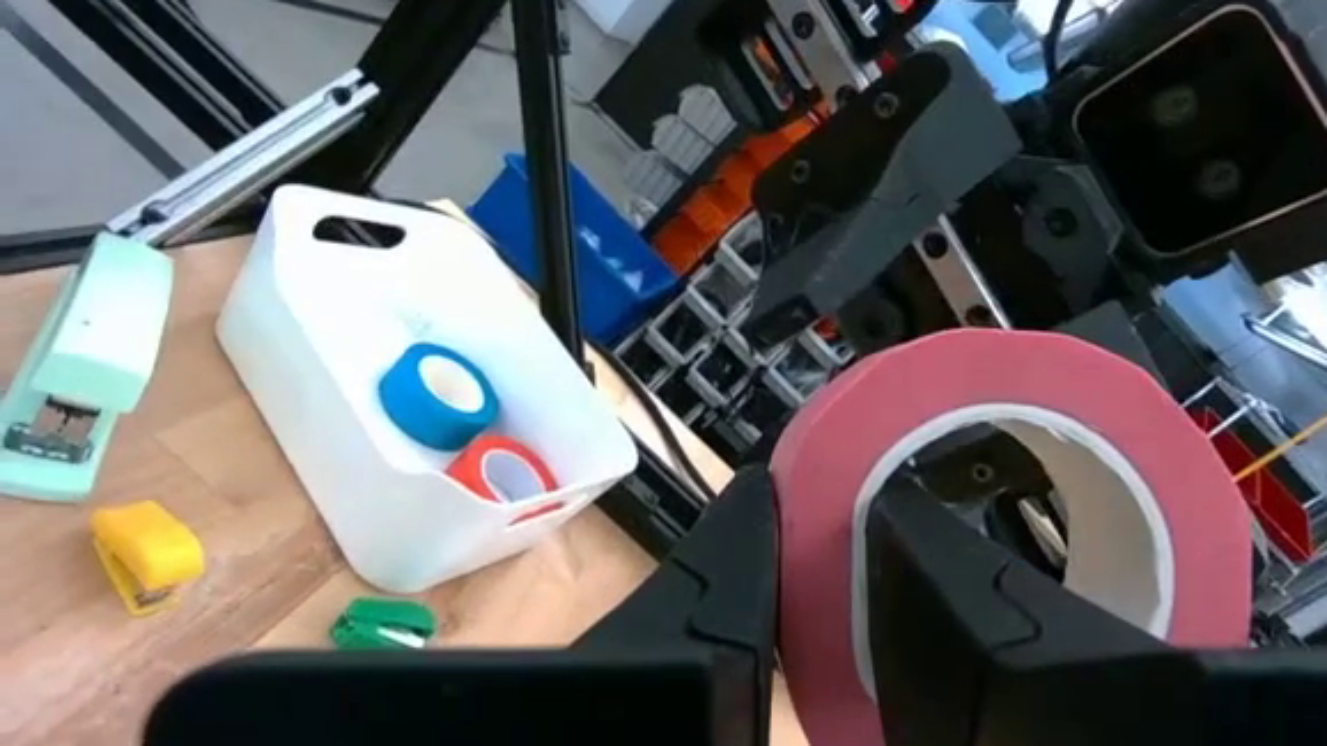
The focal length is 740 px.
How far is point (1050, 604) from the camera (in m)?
0.064
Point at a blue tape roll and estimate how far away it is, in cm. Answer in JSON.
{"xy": [441, 405], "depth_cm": 37.8}
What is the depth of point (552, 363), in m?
0.416
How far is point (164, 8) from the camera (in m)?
0.468
